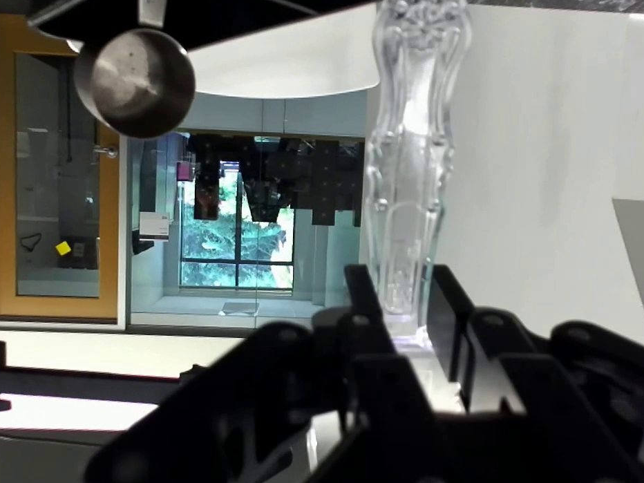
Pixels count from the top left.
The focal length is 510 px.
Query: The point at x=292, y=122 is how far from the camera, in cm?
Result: 333.0
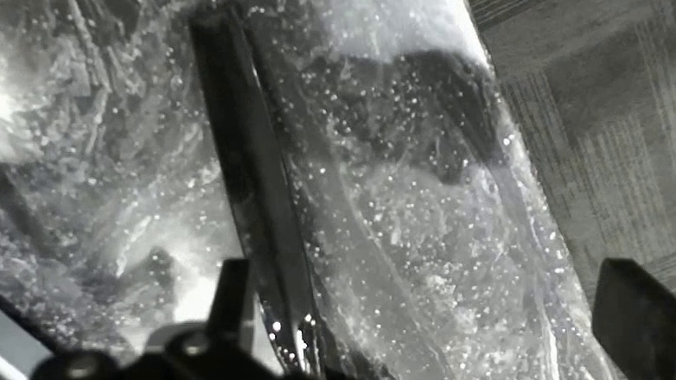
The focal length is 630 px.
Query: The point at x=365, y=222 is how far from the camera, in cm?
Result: 23.7
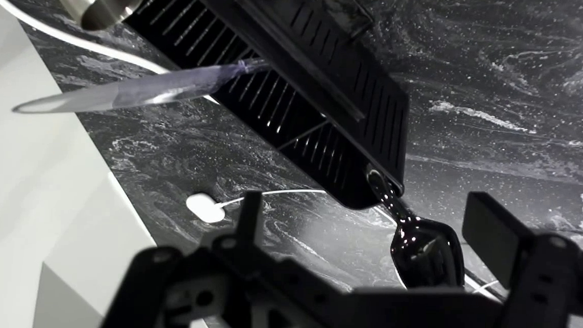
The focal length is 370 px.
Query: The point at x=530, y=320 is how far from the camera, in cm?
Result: 7.5
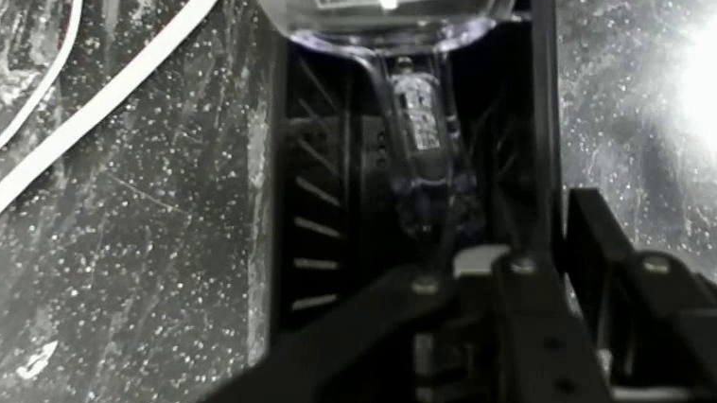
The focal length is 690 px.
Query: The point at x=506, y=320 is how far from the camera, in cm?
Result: 10.4
